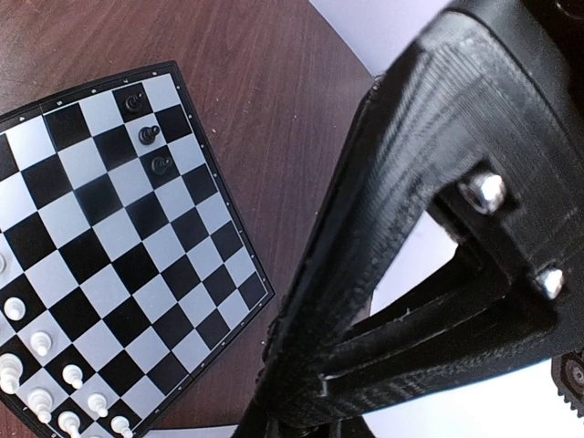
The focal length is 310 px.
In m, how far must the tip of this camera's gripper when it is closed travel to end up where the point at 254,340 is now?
0.269

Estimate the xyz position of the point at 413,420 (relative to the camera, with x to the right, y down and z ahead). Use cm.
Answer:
(22.6, 39.2, 47.7)

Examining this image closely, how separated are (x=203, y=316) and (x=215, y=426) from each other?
0.458 ft

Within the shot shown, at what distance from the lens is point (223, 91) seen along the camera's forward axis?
330mm

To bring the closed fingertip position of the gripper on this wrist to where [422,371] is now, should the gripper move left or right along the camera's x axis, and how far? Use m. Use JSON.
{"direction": "right", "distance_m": 0.022}

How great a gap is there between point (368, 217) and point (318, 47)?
55.4cm

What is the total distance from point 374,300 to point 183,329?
442mm

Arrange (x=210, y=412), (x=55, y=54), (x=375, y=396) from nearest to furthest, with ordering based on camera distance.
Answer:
(x=375, y=396) → (x=55, y=54) → (x=210, y=412)

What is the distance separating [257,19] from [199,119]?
21.4cm

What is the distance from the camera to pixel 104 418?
0.590ft

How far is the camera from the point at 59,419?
5.83 inches

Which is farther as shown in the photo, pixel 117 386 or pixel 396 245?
pixel 117 386

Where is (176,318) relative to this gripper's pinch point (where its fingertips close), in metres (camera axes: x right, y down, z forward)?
(-0.108, 0.035, 0.158)

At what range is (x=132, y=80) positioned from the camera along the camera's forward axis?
8.98 inches

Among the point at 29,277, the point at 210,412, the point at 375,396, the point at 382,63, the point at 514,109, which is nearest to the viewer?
the point at 514,109

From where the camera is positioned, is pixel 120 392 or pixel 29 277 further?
pixel 120 392

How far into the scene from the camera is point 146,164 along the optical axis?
240 mm

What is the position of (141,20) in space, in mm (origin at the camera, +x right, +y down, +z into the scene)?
(-158, -200, 245)

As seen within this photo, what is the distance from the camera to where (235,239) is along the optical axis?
31.3 cm

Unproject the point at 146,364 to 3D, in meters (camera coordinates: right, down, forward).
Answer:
(-0.127, 0.125, 0.220)

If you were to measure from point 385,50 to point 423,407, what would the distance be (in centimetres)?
78.4

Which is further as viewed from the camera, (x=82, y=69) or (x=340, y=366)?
(x=82, y=69)

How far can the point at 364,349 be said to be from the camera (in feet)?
0.215

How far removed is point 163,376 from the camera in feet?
0.760

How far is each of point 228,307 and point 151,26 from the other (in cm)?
30.3

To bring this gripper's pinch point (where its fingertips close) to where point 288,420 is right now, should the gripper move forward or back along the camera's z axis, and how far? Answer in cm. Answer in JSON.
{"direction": "back", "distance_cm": 3.1}

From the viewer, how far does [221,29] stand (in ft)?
1.081
